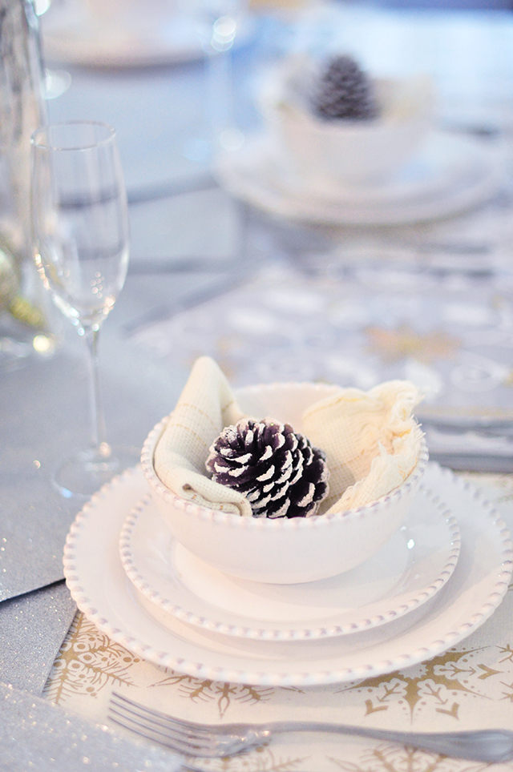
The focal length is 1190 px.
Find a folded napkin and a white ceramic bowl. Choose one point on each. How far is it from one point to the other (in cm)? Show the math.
Folded napkin: pixel (329, 426), depth ≈ 79.5 cm
White ceramic bowl: pixel (280, 536), depth ≈ 68.7 cm
Offset in the image plane ≈ 6.9 cm
Depth offset = 79.5 − 68.7 = 10.8 cm
Distance = √(offset in the image plane² + depth offset²) = √(6.9² + 10.8²) = 12.8 cm
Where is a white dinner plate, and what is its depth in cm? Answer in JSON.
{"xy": [297, 601], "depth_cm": 72.5}
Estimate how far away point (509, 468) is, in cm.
90.1
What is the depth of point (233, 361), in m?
1.10
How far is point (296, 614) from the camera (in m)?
0.71
